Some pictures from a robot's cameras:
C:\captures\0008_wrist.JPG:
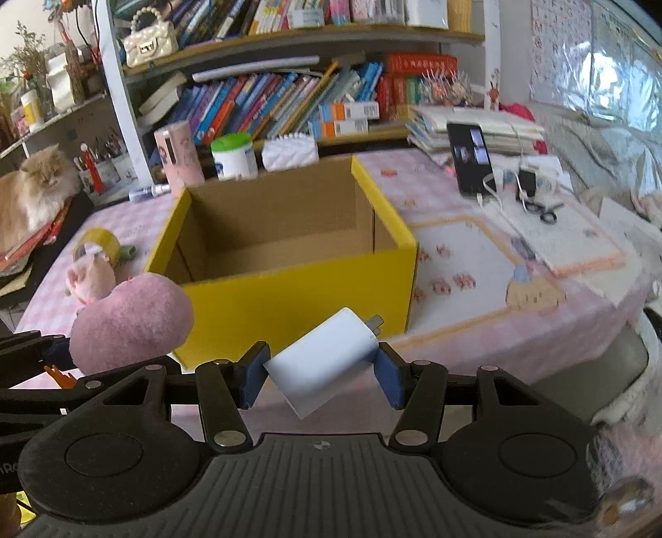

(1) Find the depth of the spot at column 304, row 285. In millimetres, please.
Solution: 247 mm.
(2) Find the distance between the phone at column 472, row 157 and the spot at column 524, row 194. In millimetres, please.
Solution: 123 mm.
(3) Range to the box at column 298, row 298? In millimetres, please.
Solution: 255 mm.
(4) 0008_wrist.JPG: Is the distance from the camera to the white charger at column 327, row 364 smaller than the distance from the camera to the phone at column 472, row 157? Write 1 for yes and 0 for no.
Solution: 1
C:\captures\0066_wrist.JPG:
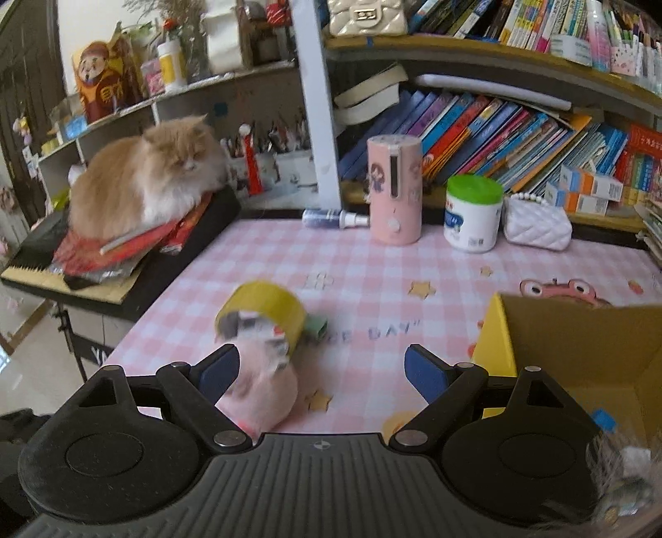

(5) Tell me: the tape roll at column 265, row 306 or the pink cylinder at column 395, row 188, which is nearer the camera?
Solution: The tape roll.
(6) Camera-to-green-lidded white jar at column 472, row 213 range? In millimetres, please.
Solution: 404 mm.
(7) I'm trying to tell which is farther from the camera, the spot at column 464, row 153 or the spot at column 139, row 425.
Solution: The spot at column 464, row 153.
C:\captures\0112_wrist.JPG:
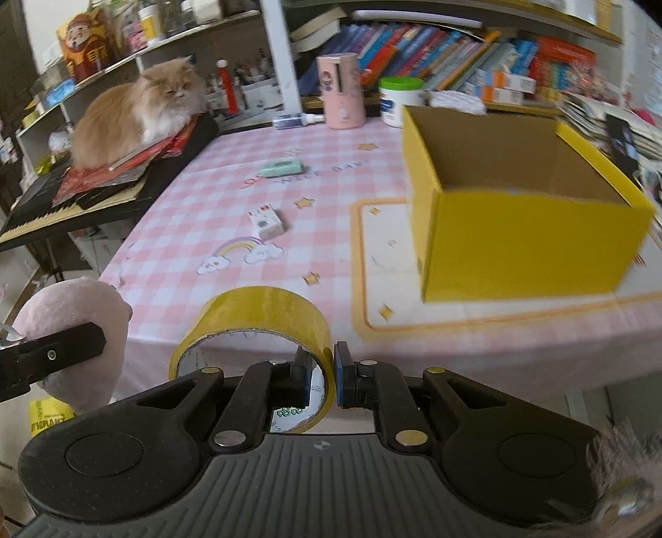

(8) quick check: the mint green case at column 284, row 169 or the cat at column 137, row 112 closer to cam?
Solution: The mint green case.
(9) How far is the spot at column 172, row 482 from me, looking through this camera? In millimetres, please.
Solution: 41 mm.
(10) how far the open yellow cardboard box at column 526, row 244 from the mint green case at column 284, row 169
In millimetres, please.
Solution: 373 mm.
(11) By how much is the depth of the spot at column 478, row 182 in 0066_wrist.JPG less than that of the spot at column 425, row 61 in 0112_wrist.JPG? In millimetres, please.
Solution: 171 mm.
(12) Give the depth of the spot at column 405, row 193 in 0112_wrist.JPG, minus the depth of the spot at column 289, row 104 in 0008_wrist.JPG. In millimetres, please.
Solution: -324 mm.
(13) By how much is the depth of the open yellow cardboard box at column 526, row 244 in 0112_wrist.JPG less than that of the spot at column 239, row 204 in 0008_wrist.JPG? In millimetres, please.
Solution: 211 mm.
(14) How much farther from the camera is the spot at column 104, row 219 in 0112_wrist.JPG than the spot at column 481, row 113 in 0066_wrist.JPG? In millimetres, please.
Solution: 98 mm.
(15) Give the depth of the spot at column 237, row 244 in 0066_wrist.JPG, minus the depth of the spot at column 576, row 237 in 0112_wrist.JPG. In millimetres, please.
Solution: 360 mm.
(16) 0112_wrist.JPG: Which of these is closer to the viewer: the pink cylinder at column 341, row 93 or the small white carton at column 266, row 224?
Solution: The small white carton.
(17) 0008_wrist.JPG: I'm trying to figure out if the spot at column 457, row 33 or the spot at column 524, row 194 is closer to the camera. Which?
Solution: The spot at column 524, row 194.
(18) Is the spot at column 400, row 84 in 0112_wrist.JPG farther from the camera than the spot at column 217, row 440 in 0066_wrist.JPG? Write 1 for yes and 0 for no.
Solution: 1
